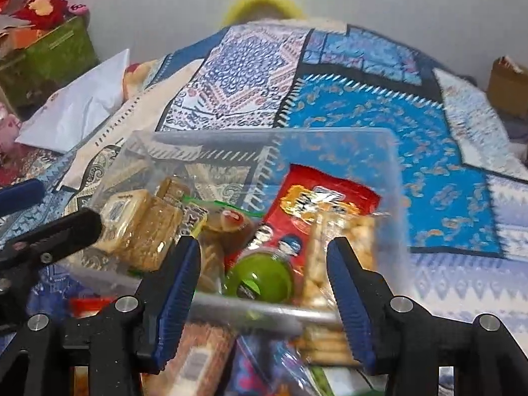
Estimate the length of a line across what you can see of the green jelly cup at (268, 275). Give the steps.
Physical size ≈ 4.5 cm
Opposite edges: (229, 269), (293, 279)
Size in pixels = √((293 - 229)² + (279 - 269)²) = 65 px
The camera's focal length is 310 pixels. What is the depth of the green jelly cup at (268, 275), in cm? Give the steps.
Depth = focal length × physical size / size in pixels = 310 × 4.5 / 65 = 21.5 cm
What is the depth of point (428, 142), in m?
0.324
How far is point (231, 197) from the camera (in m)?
0.320
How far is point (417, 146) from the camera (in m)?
0.321
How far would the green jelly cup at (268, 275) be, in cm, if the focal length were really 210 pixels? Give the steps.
Depth = focal length × physical size / size in pixels = 210 × 4.5 / 65 = 14.5 cm
